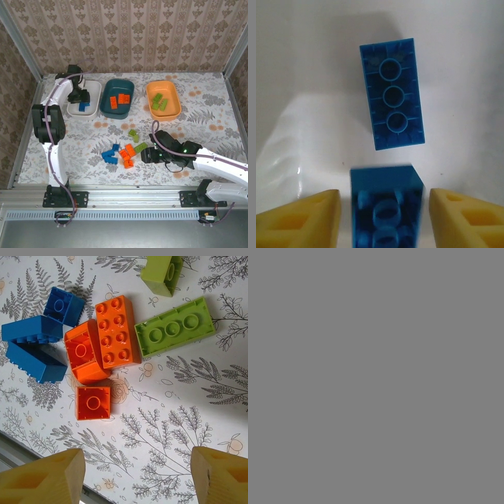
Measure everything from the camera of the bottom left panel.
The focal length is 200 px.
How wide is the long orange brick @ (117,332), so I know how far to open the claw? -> About 0.035 m
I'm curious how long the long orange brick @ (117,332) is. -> About 0.061 m
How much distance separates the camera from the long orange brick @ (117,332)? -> About 0.186 m
